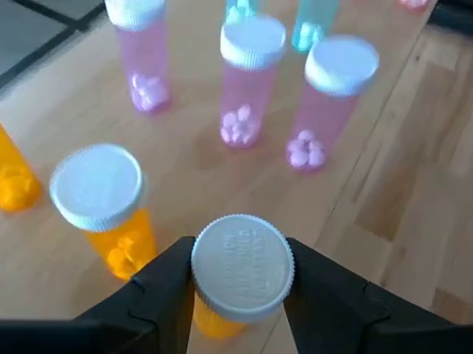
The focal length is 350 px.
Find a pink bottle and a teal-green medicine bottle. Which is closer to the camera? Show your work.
Pink bottle: at (342, 62), depth ≈ 13.0 cm
Teal-green medicine bottle: at (311, 19), depth ≈ 21.7 cm
Comparison: 13.0 < 21.7
Answer: pink bottle
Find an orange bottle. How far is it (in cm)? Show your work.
Pixel: (241, 255)
Endpoints: (240, 214), (245, 325)
Span in pixels = sqrt((245 - 240)^2 + (325 - 214)^2) = 111 px
Real span ≈ 2.9 cm
Depth = focal length * real span / span in pixels = 350 * 2.9 / 111 = 9.1 cm
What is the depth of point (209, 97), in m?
0.20
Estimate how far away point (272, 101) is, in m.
0.20
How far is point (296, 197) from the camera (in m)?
0.17
